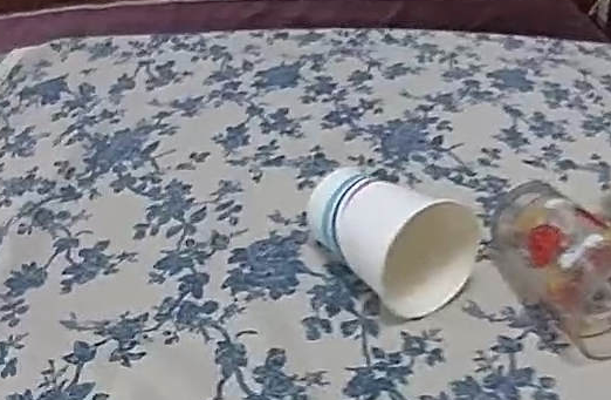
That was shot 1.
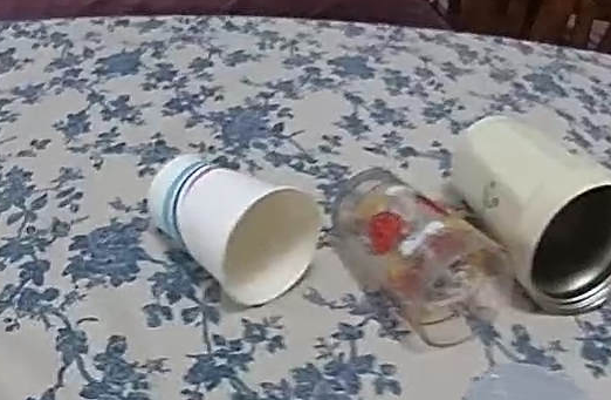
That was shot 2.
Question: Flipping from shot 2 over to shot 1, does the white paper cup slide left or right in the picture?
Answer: Right

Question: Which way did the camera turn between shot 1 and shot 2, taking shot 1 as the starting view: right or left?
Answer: Right

